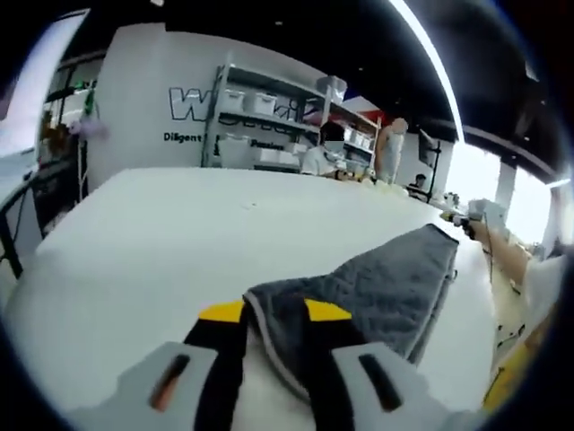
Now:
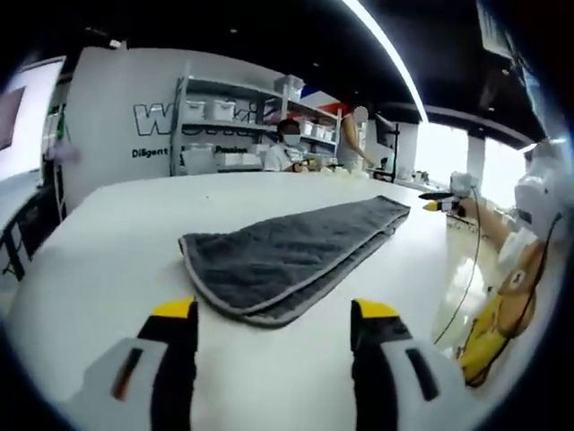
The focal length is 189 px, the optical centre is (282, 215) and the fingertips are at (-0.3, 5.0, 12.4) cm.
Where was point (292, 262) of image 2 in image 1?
[391, 329]
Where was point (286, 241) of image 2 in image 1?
[375, 294]
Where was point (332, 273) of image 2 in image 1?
[421, 337]
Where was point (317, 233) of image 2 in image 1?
[398, 279]
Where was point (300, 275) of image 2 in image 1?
[400, 349]
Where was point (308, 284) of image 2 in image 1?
[407, 358]
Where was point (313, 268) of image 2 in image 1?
[411, 336]
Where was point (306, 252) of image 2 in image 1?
[398, 312]
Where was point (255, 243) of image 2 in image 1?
[344, 299]
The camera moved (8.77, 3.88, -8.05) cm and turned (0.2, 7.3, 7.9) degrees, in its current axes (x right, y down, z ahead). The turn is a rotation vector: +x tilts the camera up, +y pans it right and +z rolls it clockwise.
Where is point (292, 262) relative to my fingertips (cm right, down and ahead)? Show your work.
Same point in image 1: (391, 329)
Lens distortion: too large to triangulate
Depth ≈ 23.2 cm
Right of the camera = (x − centre x) × depth ÷ focal length = (292 − 282) × 23.2 ÷ 189 = 1.2 cm
Down from the camera = (y − centre y) × depth ÷ focal length = (262 − 215) × 23.2 ÷ 189 = 5.8 cm
From the fingertips = (right, down, depth) − fingertips = (1.2, 5.8, 23.2) − (-0.3, 5.0, 12.4) = (1.5, 0.8, 10.8) cm
Would the fingertips close on that exact spot? no
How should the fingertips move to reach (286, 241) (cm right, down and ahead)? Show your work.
Same point in image 1: (375, 294)
Lens distortion: too large to triangulate
Depth ≈ 27.2 cm
Right of the camera ≈ 0.6 cm
Down from the camera ≈ 3.9 cm
From the fingertips = (right, down, depth) − fingertips = (0.6, 3.9, 27.2) − (-0.3, 5.0, 12.4) = (0.9, -1.1, 14.8) cm
Would the fingertips close on that exact spot? no
